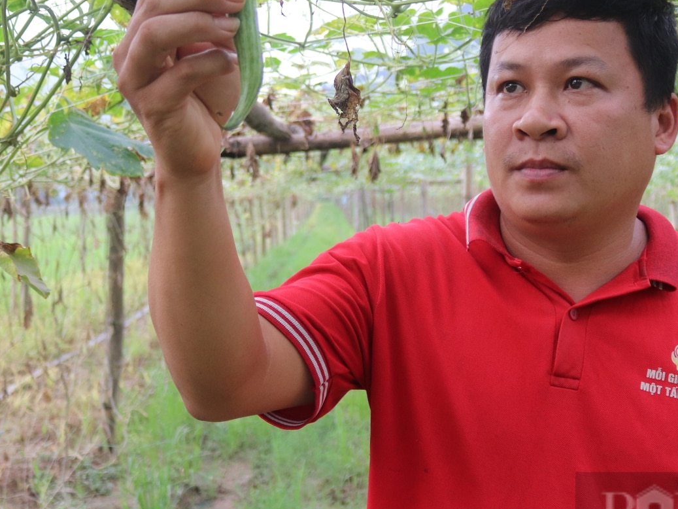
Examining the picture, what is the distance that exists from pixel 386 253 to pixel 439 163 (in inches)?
382

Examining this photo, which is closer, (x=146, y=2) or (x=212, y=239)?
(x=146, y=2)

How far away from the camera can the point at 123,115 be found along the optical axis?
10.4ft

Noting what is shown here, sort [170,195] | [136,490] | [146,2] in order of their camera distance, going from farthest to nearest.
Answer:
[136,490] > [170,195] > [146,2]

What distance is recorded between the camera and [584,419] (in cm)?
127

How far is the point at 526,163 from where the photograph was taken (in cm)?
129

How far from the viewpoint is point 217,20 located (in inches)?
27.2

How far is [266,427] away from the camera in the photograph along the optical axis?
5.38 metres

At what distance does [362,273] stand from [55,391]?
16.0ft

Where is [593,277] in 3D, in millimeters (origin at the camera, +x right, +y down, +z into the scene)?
(462, 43, 1421)

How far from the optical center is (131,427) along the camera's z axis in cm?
518

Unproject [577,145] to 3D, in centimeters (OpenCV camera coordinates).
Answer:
(39, -18, 126)

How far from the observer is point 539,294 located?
1.38 metres

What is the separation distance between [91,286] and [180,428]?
151cm

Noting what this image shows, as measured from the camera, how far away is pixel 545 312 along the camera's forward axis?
4.44 feet

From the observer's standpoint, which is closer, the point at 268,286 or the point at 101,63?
the point at 101,63

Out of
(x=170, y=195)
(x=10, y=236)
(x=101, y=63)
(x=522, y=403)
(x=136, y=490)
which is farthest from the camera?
(x=10, y=236)

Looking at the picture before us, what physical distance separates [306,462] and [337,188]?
481 inches

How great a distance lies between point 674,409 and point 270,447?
4.18 meters

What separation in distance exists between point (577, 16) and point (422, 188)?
54.5ft

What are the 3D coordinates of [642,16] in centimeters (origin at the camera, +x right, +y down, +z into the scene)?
(55, -43, 137)

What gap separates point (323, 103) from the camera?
13.3 feet

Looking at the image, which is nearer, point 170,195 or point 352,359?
point 170,195
